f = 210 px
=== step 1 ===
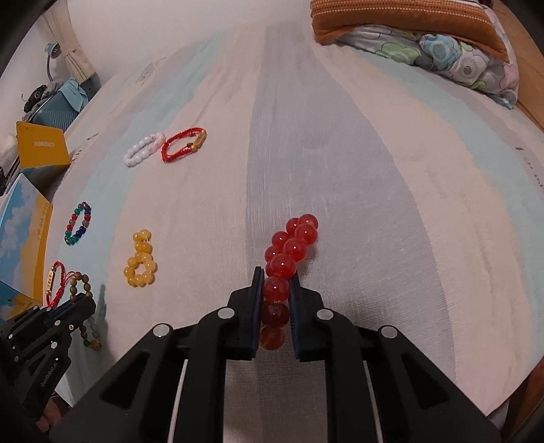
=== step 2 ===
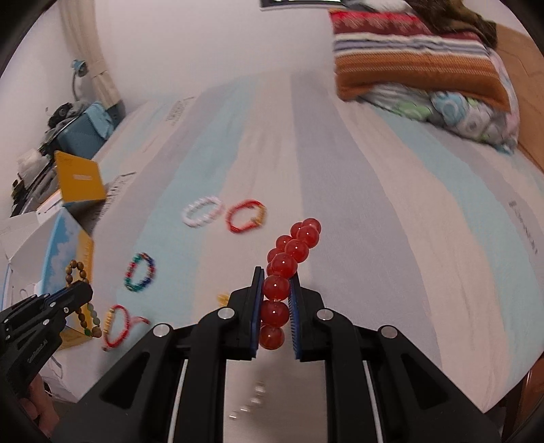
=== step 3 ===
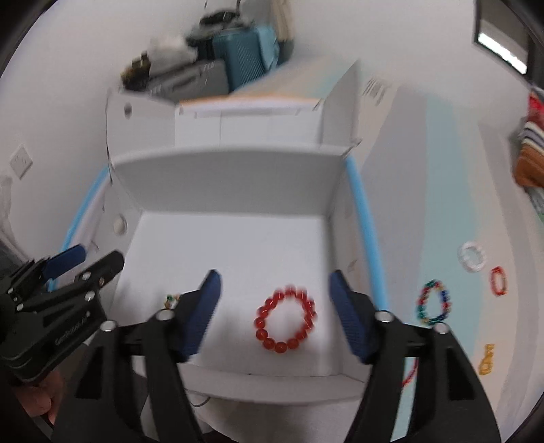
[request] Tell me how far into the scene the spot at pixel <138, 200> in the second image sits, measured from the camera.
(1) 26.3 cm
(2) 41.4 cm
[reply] 2
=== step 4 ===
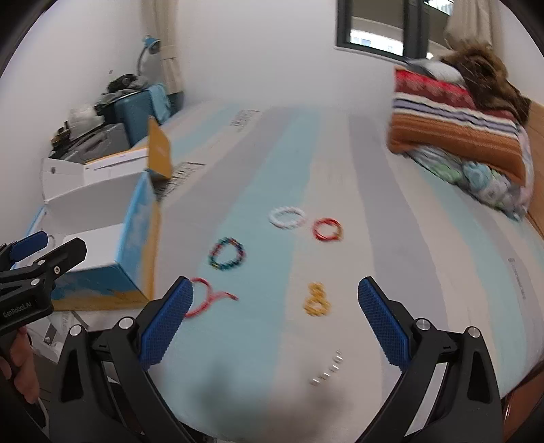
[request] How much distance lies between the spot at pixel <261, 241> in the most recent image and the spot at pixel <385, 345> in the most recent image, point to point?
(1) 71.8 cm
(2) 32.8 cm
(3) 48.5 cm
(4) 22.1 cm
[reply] 2
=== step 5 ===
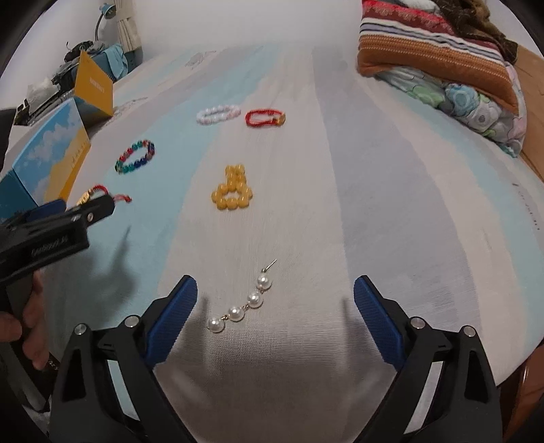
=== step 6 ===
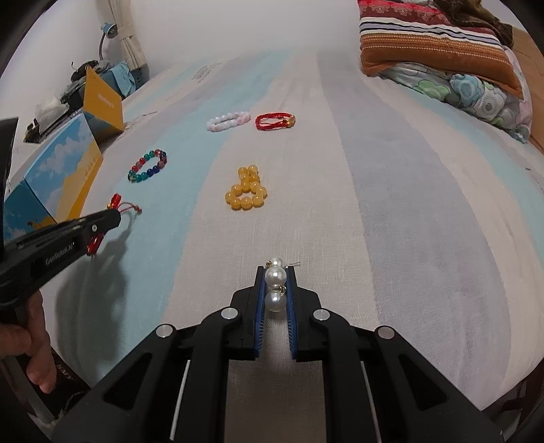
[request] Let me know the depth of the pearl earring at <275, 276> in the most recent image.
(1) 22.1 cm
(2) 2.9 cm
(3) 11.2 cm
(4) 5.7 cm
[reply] 3
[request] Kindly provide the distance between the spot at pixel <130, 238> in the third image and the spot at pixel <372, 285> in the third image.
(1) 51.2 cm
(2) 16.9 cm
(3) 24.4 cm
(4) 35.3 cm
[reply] 4
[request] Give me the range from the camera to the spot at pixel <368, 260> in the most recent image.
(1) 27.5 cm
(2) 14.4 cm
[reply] 2
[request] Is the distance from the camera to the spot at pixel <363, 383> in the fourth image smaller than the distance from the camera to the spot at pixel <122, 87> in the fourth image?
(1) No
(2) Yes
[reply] 2
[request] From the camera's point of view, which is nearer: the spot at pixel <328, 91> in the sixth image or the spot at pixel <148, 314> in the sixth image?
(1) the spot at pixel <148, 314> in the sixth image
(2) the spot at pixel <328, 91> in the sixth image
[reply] 1
